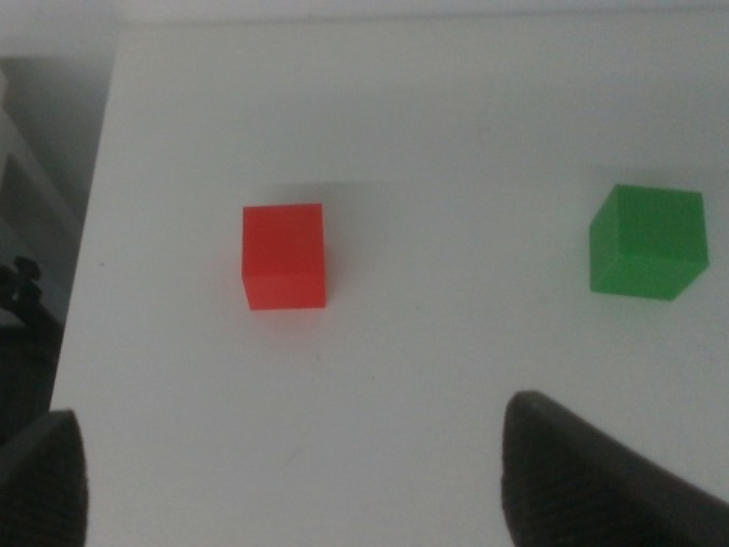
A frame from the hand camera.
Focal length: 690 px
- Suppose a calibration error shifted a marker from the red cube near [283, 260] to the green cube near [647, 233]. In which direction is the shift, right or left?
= right
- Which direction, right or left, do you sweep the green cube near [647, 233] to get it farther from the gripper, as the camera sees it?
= right
